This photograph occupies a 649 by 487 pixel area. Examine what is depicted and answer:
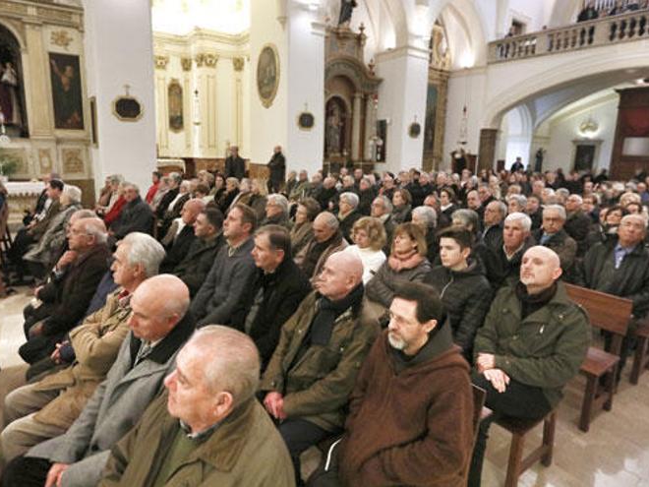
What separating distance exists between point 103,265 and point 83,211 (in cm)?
99

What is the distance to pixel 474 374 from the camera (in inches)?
94.4

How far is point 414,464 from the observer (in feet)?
5.16

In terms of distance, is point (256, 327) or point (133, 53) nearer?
point (256, 327)

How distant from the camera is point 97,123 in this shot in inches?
336

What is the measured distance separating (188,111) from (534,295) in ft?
45.7

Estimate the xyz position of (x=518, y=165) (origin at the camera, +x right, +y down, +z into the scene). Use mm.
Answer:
(6647, -2664, 14904)

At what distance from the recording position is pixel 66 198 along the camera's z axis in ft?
16.3

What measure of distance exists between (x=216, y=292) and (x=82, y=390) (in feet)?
3.79

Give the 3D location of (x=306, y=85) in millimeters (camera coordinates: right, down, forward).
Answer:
(-450, -3847, 10438)

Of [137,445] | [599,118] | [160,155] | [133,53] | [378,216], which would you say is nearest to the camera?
[137,445]

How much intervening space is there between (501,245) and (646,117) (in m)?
15.2

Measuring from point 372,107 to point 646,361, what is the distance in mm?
11649

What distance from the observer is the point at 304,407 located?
1.97m

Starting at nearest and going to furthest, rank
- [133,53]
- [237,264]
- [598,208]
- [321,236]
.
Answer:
[237,264] < [321,236] < [598,208] < [133,53]

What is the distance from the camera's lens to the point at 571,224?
203 inches

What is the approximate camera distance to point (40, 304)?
3.26m

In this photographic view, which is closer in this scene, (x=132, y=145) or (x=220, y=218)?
(x=220, y=218)

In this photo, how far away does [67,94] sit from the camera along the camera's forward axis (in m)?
9.42

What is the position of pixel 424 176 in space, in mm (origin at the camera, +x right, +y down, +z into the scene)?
(2124, -1428, 9233)

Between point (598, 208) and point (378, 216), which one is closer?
point (378, 216)

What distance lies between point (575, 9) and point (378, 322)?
778 inches

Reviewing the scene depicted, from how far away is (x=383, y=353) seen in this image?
5.91ft
